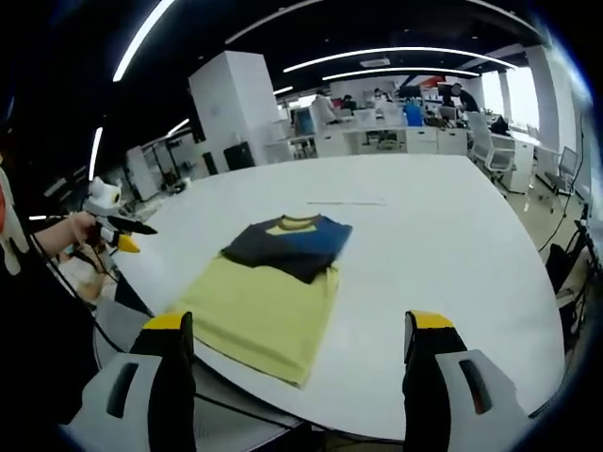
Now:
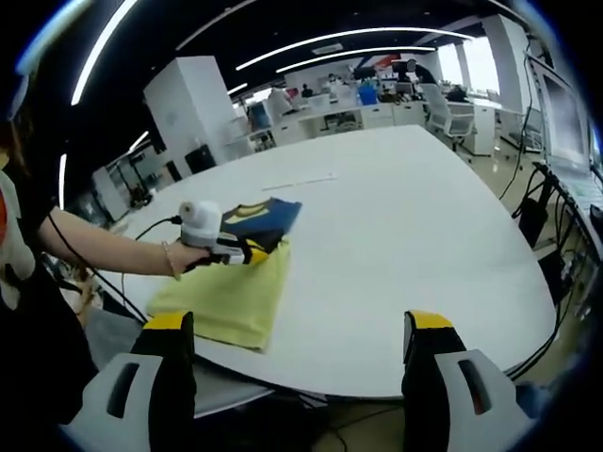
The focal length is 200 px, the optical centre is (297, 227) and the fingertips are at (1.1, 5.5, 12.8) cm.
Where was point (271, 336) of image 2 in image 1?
[311, 372]
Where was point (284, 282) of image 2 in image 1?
[330, 313]
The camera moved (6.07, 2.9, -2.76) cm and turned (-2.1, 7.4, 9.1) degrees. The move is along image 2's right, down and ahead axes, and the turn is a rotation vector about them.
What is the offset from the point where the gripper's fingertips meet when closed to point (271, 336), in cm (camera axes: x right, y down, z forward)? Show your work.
Same point in image 1: (311, 372)
Lens distortion: too large to triangulate
Estimated depth ≈ 27.1 cm
Right of the camera ≈ -3.9 cm
Down from the camera ≈ 16.8 cm
Offset = (right, down, depth) - fingertips = (-3.9, 16.8, 27.1) - (1.1, 5.5, 12.8) = (-5.0, 11.3, 14.3) cm
Would the fingertips close on that exact spot? no
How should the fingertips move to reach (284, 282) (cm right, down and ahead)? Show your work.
Same point in image 1: (330, 313)
Lens distortion: too large to triangulate
Estimated depth ≈ 35.3 cm
Right of the camera ≈ -2.5 cm
Down from the camera ≈ 10.0 cm
Offset = (right, down, depth) - fingertips = (-2.5, 10.0, 35.3) - (1.1, 5.5, 12.8) = (-3.6, 4.5, 22.5) cm
Would the fingertips close on that exact spot? no
